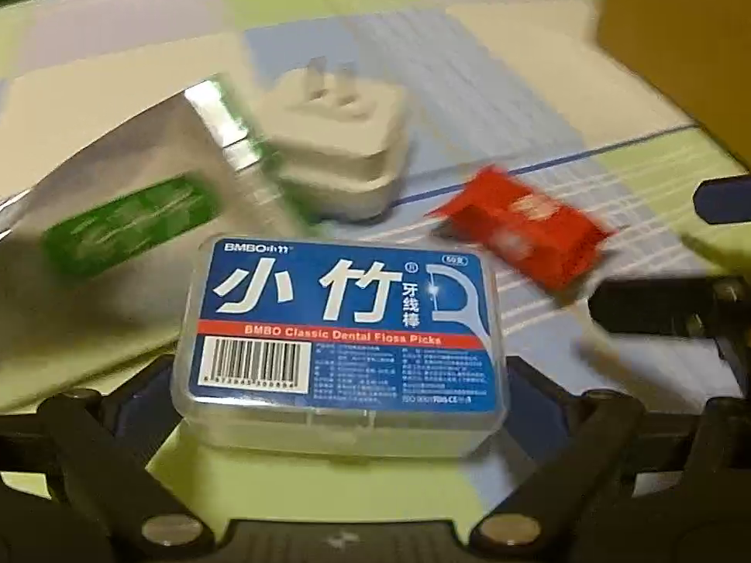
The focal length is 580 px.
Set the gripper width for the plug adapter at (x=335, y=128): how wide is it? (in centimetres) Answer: about 6.1 centimetres
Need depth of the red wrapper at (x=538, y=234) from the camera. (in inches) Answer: about 7.6 inches
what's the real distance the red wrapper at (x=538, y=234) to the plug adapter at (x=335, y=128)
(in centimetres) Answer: about 8.6 centimetres
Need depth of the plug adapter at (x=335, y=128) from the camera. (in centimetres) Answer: about 22.0 centimetres
